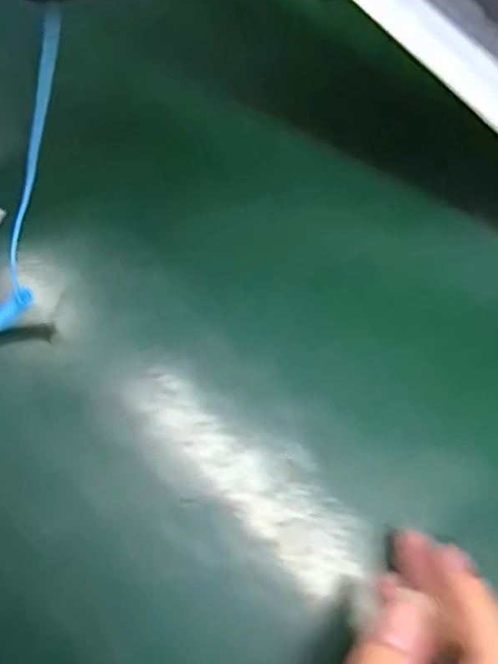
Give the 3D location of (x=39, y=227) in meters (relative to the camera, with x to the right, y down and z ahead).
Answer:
(-0.130, -0.068, 0.373)

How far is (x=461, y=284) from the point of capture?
40.5 cm

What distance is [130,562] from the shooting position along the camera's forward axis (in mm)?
307

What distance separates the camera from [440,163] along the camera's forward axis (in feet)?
1.229

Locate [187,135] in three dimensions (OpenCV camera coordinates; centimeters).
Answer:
(-3.9, -12.5, 36.9)

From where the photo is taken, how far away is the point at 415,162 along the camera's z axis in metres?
0.378

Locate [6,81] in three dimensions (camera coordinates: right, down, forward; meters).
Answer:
(-0.154, -0.161, 0.367)

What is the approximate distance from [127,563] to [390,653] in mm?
124

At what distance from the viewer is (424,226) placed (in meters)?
0.394

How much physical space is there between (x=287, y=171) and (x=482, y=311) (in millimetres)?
154

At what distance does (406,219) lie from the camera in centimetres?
39.3

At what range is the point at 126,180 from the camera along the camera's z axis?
1.233 ft

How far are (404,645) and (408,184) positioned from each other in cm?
25.1

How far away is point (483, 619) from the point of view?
24.1 cm

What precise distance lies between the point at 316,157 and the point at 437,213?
84mm

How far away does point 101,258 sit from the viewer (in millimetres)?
389

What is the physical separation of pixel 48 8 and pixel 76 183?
0.127 m
